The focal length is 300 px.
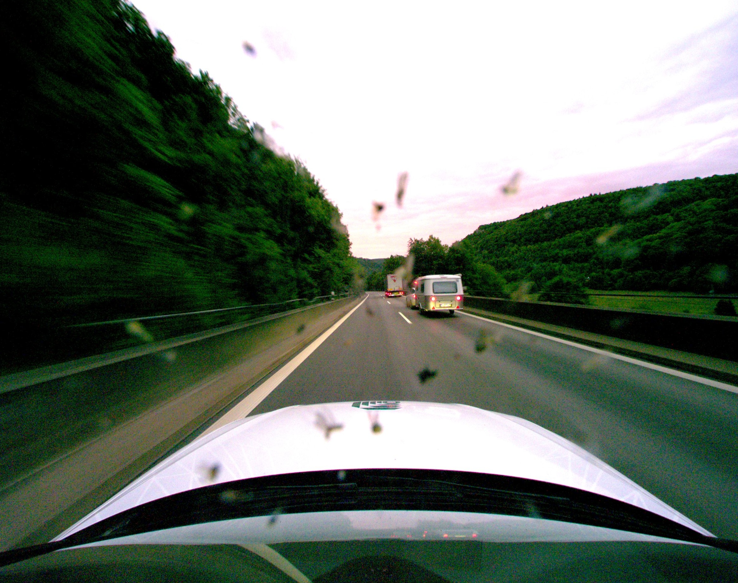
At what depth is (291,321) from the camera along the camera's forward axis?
974 cm

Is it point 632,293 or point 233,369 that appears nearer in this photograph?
point 233,369

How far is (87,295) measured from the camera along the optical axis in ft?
21.5

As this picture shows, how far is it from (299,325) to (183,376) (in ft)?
21.2

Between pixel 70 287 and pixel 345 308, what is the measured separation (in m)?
17.3

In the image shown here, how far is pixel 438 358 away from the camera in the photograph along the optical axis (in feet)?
21.0

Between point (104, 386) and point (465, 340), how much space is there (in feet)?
25.6

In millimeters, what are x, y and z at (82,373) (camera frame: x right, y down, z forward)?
(-2690, 758, 2816)

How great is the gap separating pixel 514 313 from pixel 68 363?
45.3ft

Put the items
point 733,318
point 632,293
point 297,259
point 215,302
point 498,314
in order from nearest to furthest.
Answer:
point 733,318 < point 632,293 < point 215,302 < point 498,314 < point 297,259

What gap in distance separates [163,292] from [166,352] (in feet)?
24.1

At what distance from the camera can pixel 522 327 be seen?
35.4 feet

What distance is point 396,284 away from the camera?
4897cm

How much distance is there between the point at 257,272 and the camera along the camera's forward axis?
1102 inches

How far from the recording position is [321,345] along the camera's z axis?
839 cm

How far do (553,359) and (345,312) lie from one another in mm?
15065

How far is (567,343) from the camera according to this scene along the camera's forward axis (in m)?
7.64

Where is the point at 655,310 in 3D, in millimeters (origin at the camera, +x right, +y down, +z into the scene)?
(6428, 429, 6570)

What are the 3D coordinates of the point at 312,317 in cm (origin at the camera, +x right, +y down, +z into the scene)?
(-246, 110, 1293)

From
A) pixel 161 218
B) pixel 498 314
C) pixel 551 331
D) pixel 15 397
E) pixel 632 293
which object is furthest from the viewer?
pixel 161 218

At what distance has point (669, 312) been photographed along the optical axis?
631 centimetres

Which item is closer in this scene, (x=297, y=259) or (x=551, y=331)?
(x=551, y=331)

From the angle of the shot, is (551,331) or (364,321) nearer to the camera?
(551,331)
